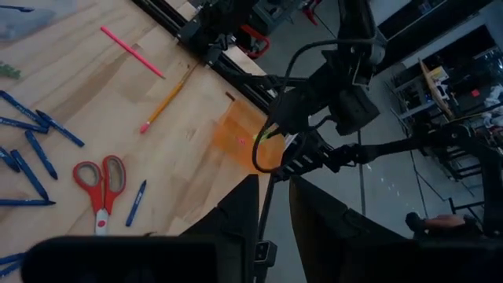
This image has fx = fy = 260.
Q1. left/right distance from the fingertips to the red-handled scissors
Give it in inches. Answer in JSON. Positive means left.
A1. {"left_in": 10.4}

Q2. How far is the red-handled scissors in front of your fingers, counting only the gripper's forward direction? Give it in inches. Answer in JSON.
A2. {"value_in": 10.7}

